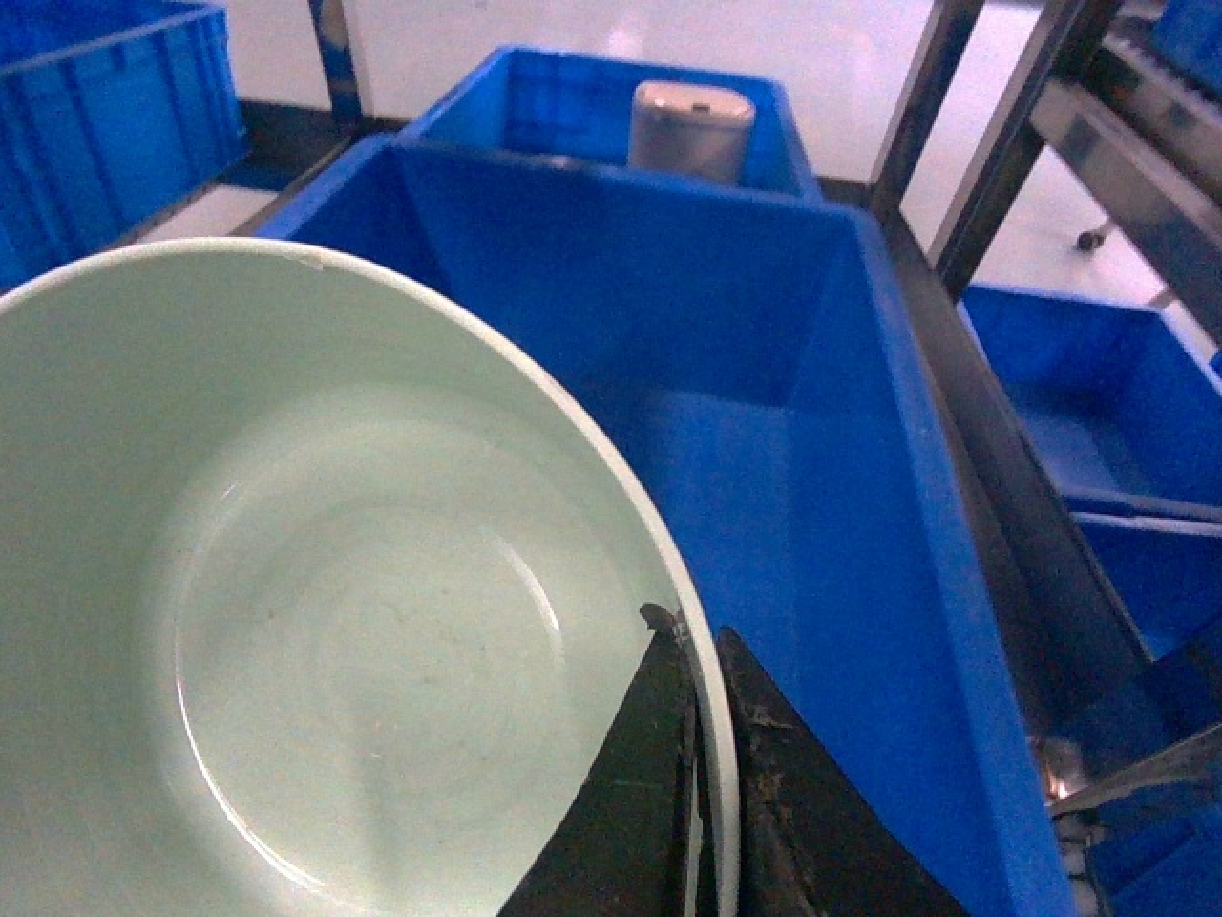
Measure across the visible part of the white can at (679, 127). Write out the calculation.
Real size ≈ 12.5 cm
Edges: (633, 119), (748, 140)
Apparent size = √((748 - 633)² + (140 - 119)²) = 117 px
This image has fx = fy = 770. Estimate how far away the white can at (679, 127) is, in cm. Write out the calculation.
Depth = focal length · real size / apparent size = 770 · 12.5 / 117 = 82.3 cm
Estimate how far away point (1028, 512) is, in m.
0.547
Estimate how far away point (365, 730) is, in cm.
12.4
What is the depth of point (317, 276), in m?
0.086
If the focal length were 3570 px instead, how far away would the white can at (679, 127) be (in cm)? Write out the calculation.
Depth = focal length · real size / apparent size = 3570 · 12.5 / 117 = 381.4 cm
